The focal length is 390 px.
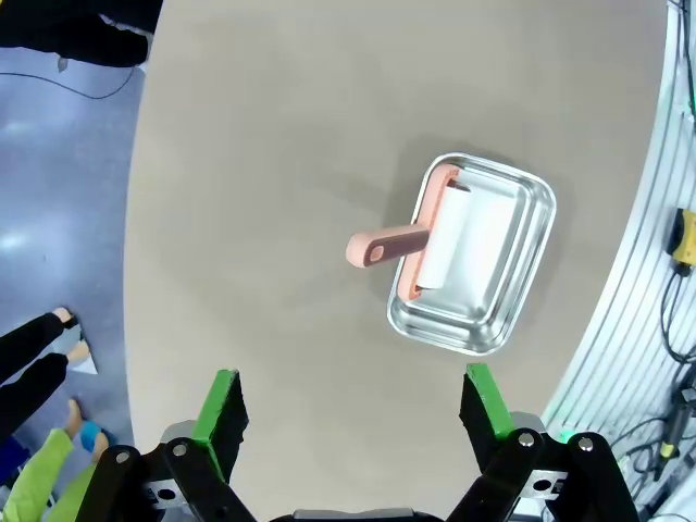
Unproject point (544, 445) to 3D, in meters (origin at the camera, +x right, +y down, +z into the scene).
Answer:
(0.056, 0.051, 0.095)

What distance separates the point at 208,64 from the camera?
39.1cm

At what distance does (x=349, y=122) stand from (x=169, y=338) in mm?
371

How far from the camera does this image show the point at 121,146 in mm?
1350

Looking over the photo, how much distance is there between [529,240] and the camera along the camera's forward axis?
37.2 centimetres

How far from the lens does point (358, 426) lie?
19.49 inches

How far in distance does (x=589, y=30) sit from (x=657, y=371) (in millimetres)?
593

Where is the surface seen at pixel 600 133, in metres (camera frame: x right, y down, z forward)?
(0.272, -0.143, 0.346)

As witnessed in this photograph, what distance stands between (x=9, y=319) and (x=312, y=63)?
253.1cm

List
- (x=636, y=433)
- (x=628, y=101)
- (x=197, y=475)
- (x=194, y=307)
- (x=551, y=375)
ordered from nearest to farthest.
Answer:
1. (x=197, y=475)
2. (x=628, y=101)
3. (x=551, y=375)
4. (x=194, y=307)
5. (x=636, y=433)

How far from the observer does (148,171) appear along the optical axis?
0.440 metres

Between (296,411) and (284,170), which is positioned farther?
(296,411)

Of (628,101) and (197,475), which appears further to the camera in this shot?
(628,101)

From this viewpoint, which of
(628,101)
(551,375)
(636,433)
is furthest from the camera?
(636,433)

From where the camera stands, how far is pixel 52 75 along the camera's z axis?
1.305 meters

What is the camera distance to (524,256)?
37.4 centimetres

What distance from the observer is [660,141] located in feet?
1.476

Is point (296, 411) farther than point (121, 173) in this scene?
No

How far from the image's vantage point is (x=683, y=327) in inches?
20.46

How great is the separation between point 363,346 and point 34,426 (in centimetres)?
298.3

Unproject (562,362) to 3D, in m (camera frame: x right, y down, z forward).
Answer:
(0.264, 0.117, 0.425)

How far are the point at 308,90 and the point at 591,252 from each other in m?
0.356

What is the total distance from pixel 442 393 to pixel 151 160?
0.459 m
